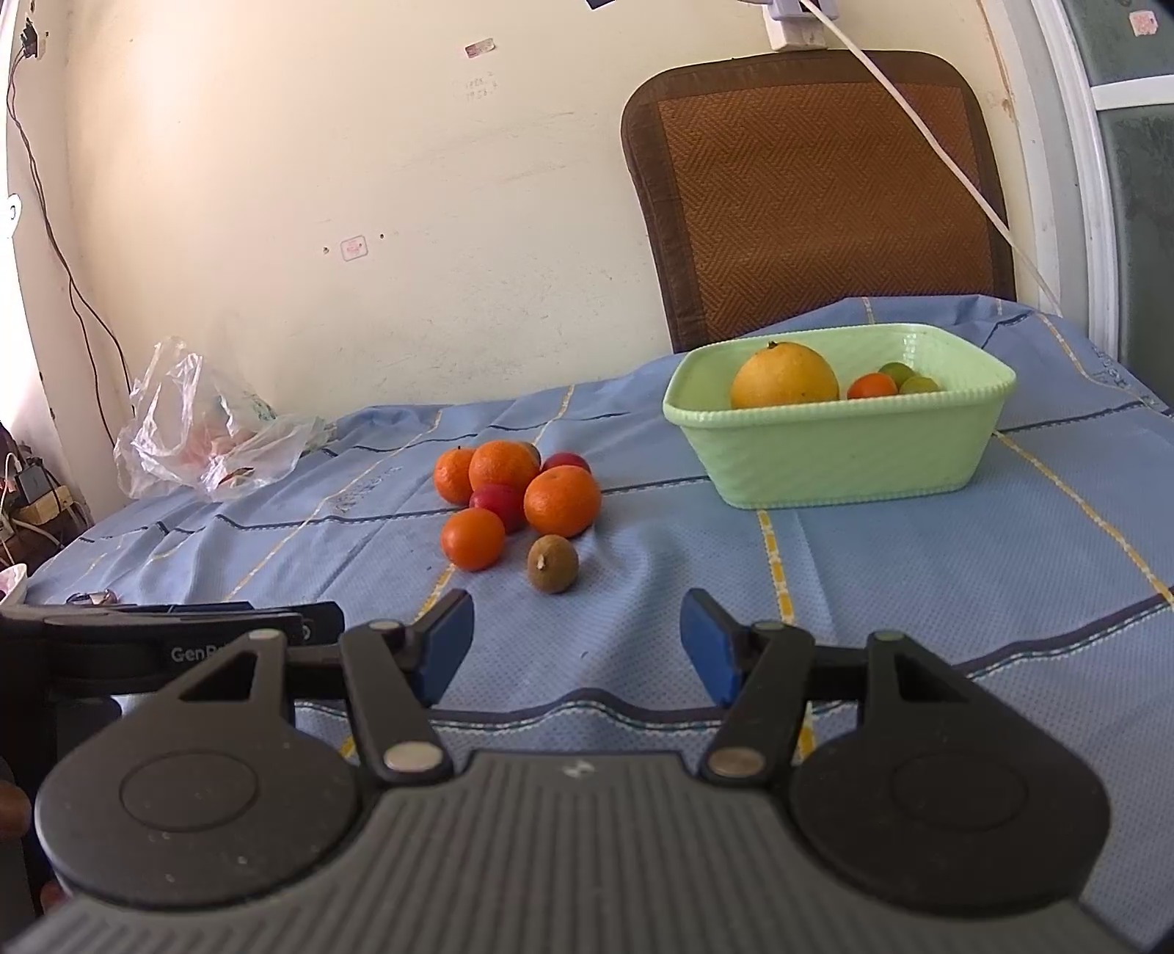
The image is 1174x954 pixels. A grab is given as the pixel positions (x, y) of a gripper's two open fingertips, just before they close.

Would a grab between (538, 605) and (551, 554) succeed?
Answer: Yes

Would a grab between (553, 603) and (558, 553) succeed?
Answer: Yes

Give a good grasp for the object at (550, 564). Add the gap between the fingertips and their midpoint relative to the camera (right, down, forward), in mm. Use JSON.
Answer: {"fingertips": [[519, 607], [591, 549]], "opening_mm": 45, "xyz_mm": [-7, 45, 227]}

